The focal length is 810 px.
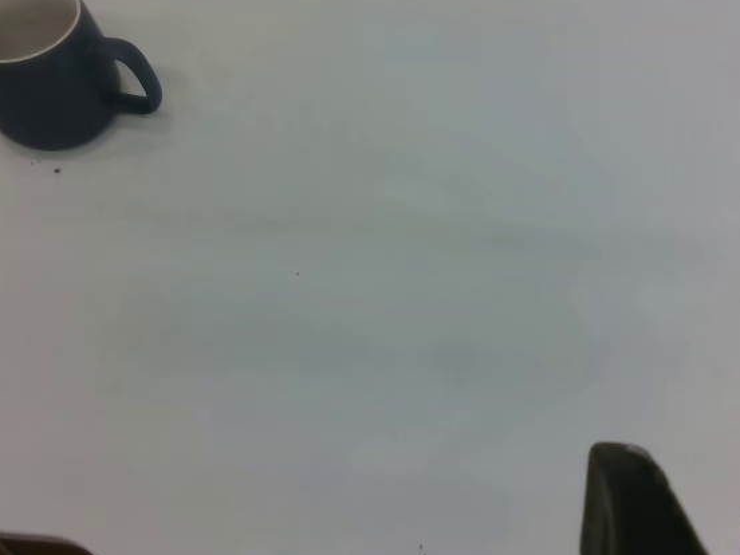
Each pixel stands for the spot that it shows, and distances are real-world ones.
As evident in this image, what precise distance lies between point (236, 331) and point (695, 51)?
1.324ft

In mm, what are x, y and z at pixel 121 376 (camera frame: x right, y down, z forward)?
(-150, 60, 497)

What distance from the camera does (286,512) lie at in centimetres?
45.6

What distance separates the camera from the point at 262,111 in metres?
0.596

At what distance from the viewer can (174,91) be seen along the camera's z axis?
606 mm

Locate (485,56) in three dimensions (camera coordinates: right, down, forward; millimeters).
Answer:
(88, -168, 621)

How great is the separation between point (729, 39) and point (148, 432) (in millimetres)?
510

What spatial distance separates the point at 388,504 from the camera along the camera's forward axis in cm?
45.7

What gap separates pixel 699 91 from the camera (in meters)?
0.602

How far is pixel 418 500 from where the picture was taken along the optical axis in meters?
0.458

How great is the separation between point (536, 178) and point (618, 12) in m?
0.177

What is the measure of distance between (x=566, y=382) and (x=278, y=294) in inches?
7.39

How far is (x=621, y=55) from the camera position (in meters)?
0.620

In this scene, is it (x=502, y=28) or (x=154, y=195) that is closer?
(x=154, y=195)

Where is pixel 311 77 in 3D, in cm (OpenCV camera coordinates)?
(-4.4, -15.0, 61.3)

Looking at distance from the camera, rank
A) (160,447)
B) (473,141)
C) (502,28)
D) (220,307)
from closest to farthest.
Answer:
(160,447)
(220,307)
(473,141)
(502,28)

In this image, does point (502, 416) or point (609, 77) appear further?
point (609, 77)

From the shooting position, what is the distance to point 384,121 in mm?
591

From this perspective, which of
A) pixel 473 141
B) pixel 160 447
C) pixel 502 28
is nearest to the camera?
pixel 160 447

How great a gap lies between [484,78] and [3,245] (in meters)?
0.357

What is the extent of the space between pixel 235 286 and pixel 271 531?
15.8 cm

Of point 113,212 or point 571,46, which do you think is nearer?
point 113,212

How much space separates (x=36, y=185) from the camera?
22.30 inches
